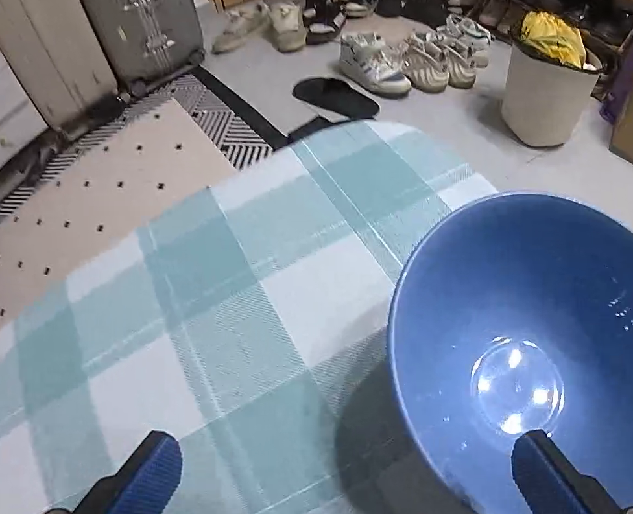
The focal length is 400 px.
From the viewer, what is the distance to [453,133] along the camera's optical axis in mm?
988

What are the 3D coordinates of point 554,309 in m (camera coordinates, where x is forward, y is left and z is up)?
(0.210, -0.144, -0.028)

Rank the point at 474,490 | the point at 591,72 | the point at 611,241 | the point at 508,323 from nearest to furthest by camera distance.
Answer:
the point at 474,490 < the point at 611,241 < the point at 508,323 < the point at 591,72

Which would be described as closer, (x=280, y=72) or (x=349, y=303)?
(x=349, y=303)

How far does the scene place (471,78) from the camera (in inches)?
41.86

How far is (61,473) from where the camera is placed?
213 mm

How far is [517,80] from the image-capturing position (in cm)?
83.6

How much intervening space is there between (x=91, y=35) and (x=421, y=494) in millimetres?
1478

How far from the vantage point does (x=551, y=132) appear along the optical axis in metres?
0.88

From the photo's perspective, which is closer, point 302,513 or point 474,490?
point 474,490

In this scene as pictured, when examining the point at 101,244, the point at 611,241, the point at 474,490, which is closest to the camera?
the point at 474,490

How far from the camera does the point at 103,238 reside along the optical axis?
0.92 metres

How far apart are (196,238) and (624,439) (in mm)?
319

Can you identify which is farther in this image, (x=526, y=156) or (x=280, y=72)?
(x=280, y=72)

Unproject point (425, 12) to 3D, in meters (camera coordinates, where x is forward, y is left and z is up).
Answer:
(1.342, -0.402, 1.000)

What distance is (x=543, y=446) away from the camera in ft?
0.28

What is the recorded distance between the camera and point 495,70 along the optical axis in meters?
1.16

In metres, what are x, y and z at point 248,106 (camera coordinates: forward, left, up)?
(1.133, 0.206, 0.457)

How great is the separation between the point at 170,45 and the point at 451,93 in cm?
96.9

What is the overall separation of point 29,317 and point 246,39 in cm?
144.0

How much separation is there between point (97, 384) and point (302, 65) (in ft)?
4.08

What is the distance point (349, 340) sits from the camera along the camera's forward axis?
0.24 meters

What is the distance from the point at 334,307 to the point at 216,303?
8.3 cm
